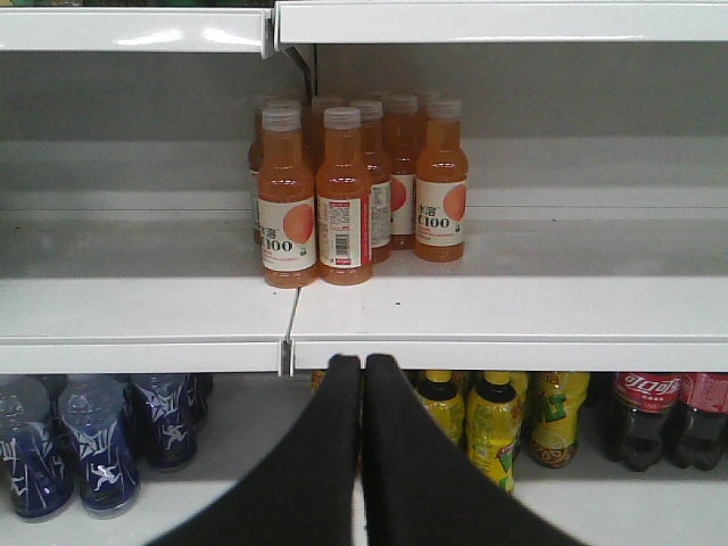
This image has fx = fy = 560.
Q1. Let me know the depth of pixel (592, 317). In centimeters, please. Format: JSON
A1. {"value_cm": 57.9}

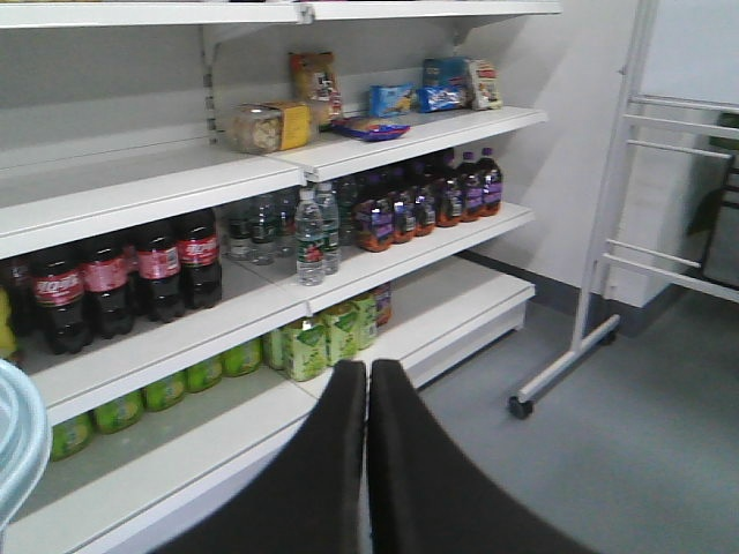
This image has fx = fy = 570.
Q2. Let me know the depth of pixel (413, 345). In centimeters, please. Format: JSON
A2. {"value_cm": 152.6}

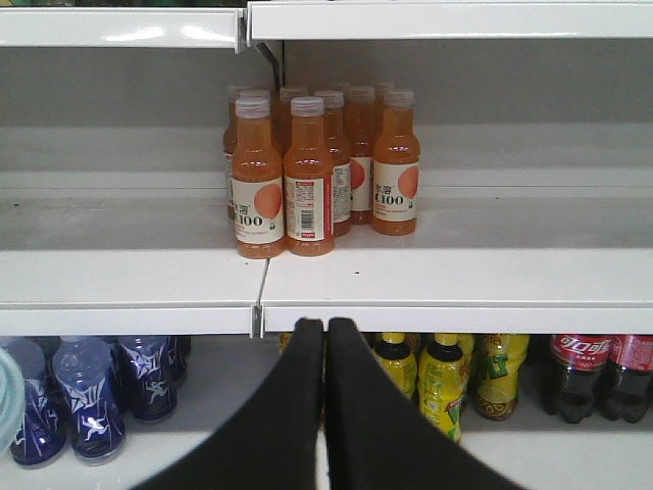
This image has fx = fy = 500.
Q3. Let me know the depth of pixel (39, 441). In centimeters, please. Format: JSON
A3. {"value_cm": 69.9}

